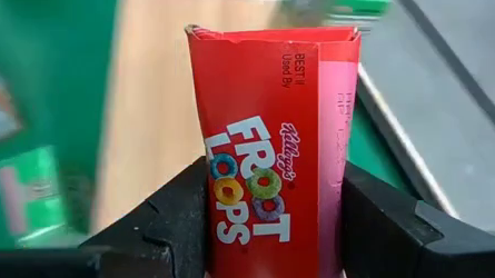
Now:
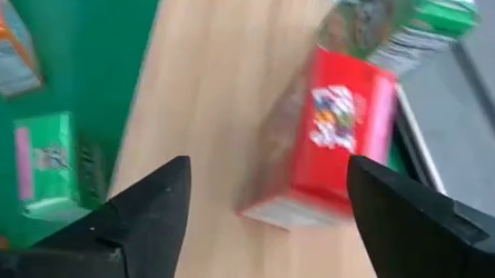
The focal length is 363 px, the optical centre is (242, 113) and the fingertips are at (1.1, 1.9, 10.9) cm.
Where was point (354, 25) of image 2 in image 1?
[292, 19]
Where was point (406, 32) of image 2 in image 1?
[332, 19]
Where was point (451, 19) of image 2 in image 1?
[367, 0]
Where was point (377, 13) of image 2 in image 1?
[308, 6]
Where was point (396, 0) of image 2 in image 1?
out of view
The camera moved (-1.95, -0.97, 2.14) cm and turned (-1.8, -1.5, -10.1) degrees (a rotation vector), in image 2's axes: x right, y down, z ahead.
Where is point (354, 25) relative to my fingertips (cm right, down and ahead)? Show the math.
Match in image 1: (292, 19)
Lens distortion: small
Without the rotation = (292, 19) rotated by (1.8, 1.5, 10.1) degrees = (319, 18)
Disparity in x = 319 − 354 = -35 px
Pixels from centre = 319 − 242 = 77 px
Depth = (focal length × move right − pixels from centre × move ahead) / disparity = (363 × (-1.95) − 77 × 2.14) / (-35) = (-707.85 − 164.78) / (-35) = -872.63 / (-35) = 24.9 cm
Right of the camera = (x − centre x) × depth / focal length = (354 − 242) × 24.9 / 363 = 7.7 cm
Down from the camera = (y − centre y) × depth / focal length = (25 − 113) × 24.9 / 363 = -6.0 cm
Offset = (right, down, depth) − fingertips = (7.7, -6.0, 24.9) − (1.1, 1.9, 10.9) = (6.6, -7.9, 14.0) cm
If I closed now, would that point be between the fingertips? no
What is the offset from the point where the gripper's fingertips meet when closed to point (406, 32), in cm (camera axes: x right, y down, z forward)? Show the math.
Match in image 1: (332, 19)
Lens distortion: small
Without the rotation = (332, 19) rotated by (1.8, 1.5, 10.1) degrees = (359, 24)
Disparity in x = 359 − 406 = -47 px
Pixels from centre = 359 − 242 = 117 px
Depth = (focal length × move right − pixels from centre × move ahead) / disparity = (363 × (-1.95) − 117 × 2.14) / (-47) = (-707.85 − 250.38) / (-47) = -958.23 / (-47) = 20.4 cm
Right of the camera = (x − centre x) × depth / focal length = (406 − 242) × 20.4 / 363 = 9.2 cm
Down from the camera = (y − centre y) × depth / focal length = (32 − 113) × 20.4 / 363 = -4.6 cm
Offset = (right, down, depth) − fingertips = (9.2, -4.6, 20.4) − (1.1, 1.9, 10.9) = (8.1, -6.5, 9.5) cm
If I closed now, would that point be between the fingertips? no
